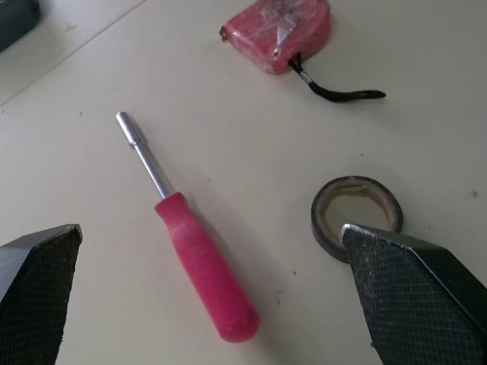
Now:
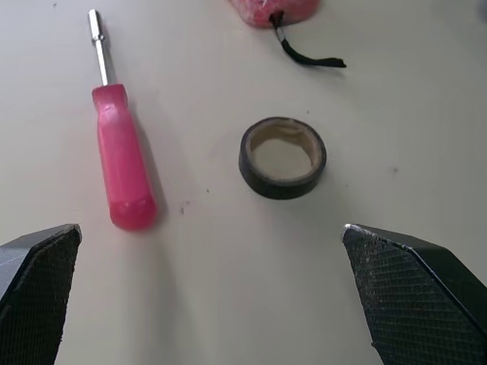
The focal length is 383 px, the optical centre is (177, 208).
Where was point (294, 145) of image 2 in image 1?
[361, 197]
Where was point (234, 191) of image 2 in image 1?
[320, 265]
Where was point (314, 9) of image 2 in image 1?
[328, 34]
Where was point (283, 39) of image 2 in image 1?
[310, 81]
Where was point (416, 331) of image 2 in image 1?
on the gripper
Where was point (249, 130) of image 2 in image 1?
[315, 203]
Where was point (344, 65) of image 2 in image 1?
[383, 95]
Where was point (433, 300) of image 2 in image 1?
on the gripper
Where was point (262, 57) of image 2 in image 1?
[295, 107]
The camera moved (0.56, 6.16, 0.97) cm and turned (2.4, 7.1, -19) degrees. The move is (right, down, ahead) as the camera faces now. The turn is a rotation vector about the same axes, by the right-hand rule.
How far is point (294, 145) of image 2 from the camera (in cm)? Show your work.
Same point in image 1: (361, 197)
Lens distortion: small
Without the rotation = (361, 197) rotated by (-2.4, -7.1, 19) degrees = (298, 263)
Disparity in y = 263 - 145 = 118 px
Pixels from centre = 263 - 208 = 55 px
Depth = (focal length * move down - pixels from centre * move ahead) / disparity = (383 * 6.16 - 55 * 0.97) / 118 = (2359.28 - 53.35) / 118 = 2305.93 / 118 = 19.5 cm
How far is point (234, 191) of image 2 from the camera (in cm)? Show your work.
Same point in image 1: (320, 265)
Lens distortion: small
Without the rotation = (320, 265) rotated by (-2.4, -7.1, 19) degrees = (242, 314)
Disparity in y = 314 - 191 = 123 px
Pixels from centre = 314 - 208 = 106 px
Depth = (focal length * move down - pixels from centre * move ahead) / disparity = (383 * 6.16 - 106 * 0.97) / 123 = (2359.28 - 102.82) / 123 = 2256.46 / 123 = 18.3 cm
